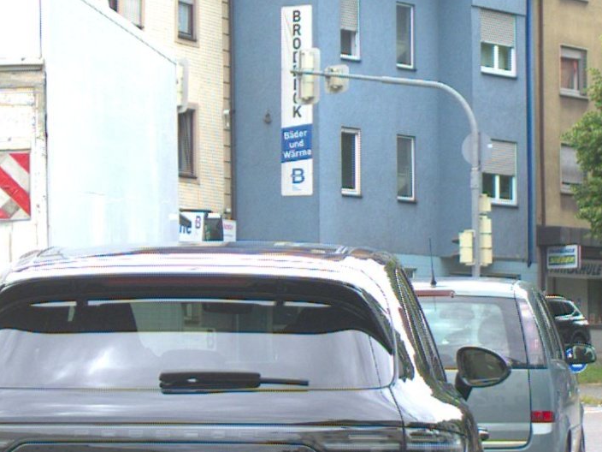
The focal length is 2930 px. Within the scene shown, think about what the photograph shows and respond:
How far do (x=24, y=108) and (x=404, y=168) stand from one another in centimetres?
5451

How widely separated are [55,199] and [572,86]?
61.7m

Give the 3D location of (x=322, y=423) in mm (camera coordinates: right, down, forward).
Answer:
(62, 553, 8303)

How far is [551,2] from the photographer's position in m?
75.8

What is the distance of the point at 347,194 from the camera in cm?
6981

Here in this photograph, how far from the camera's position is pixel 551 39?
75.7m

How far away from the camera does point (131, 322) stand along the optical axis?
8543 millimetres

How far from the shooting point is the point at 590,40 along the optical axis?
261 ft

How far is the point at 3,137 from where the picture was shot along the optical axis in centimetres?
1757

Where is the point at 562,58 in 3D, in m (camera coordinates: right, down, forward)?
(6.89, -4.38, 78.00)

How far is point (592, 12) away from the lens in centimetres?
7955

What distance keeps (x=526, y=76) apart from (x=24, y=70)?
5763 cm

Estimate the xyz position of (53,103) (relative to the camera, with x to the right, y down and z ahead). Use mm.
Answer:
(-1486, -734, 17573)

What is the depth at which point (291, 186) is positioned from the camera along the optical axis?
2768 inches

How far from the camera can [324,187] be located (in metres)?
69.9
